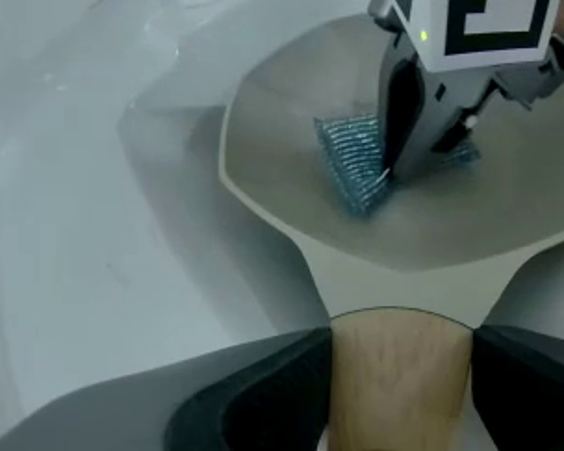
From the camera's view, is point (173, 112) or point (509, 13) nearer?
point (509, 13)

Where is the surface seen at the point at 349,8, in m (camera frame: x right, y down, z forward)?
(0.056, -0.236, 0.250)

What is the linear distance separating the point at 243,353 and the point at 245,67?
0.831ft

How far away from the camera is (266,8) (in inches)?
9.02

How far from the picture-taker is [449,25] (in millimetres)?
71

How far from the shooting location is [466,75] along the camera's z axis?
10.0 centimetres

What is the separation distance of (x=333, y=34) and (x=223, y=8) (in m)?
0.109

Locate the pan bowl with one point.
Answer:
(538, 192)

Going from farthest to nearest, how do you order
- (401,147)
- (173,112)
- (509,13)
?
(173,112) → (401,147) → (509,13)

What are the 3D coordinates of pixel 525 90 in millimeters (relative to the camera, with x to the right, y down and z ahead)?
(115, -68, 92)

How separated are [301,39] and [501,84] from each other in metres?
0.216

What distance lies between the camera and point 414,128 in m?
0.157

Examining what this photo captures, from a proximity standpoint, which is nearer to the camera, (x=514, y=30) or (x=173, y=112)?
(x=514, y=30)

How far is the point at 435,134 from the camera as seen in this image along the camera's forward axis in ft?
0.471

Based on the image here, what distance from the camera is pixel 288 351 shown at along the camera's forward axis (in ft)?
0.243

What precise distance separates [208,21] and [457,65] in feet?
0.737

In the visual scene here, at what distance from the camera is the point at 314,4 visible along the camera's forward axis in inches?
9.46

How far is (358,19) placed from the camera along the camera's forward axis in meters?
0.245
